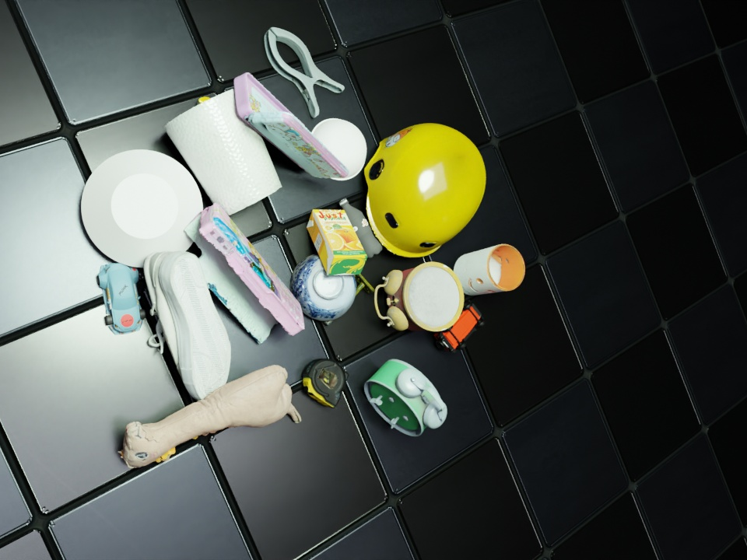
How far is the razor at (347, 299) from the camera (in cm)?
120.9
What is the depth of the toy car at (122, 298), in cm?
104.9
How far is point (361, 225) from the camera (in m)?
1.207
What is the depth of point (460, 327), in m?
1.258
